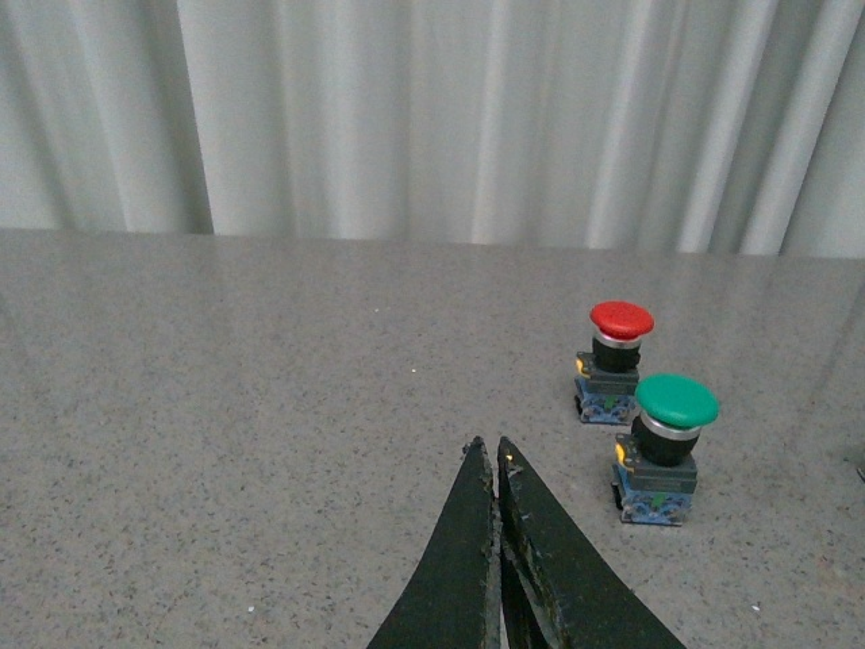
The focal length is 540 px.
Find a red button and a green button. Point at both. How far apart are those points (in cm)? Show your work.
Red button: at (623, 321), depth ≈ 32.9 cm
Green button: at (673, 399), depth ≈ 25.2 cm
Offset in the image plane ≈ 3.9 cm
Depth offset = 32.9 − 25.2 = 7.7 cm
Straight-line distance = √(offset in the image plane² + depth offset²) = √(3.9² + 7.7²) = 8.6 cm
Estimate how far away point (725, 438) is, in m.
0.351
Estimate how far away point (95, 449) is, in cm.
32.7
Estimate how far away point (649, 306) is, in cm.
52.5
